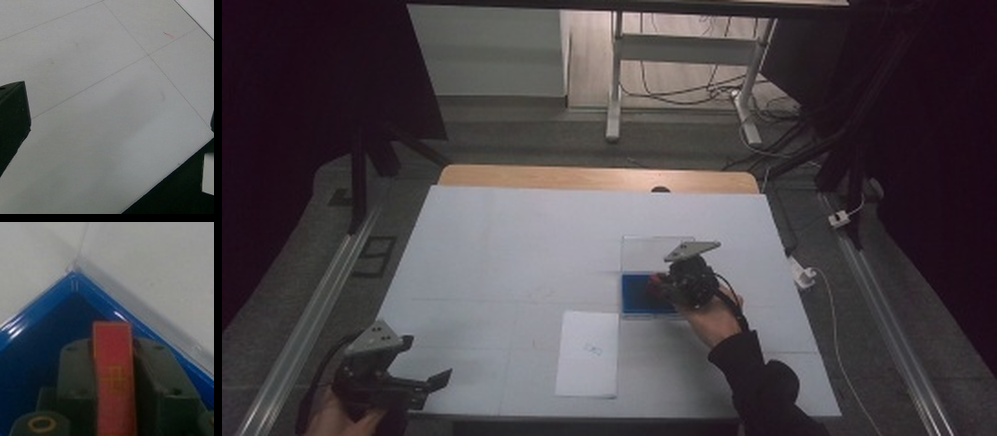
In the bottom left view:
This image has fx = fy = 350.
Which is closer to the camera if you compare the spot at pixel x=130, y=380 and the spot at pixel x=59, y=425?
the spot at pixel x=59, y=425

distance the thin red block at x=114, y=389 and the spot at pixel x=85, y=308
2.8 inches

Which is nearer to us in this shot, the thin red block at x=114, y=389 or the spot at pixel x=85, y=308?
the thin red block at x=114, y=389

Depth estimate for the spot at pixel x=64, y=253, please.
7.7 inches

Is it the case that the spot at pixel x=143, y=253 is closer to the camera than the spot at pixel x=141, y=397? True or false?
false

